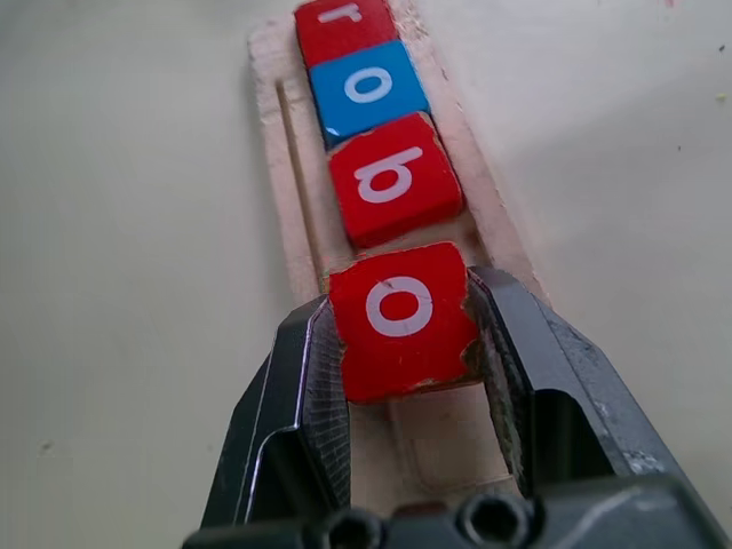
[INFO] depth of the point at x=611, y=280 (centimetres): 11.2
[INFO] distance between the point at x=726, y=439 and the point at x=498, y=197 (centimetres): 7.6
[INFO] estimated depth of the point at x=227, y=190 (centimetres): 13.9
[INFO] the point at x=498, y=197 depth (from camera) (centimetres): 12.3
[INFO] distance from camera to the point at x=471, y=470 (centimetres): 10.0
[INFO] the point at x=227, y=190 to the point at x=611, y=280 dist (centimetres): 11.1
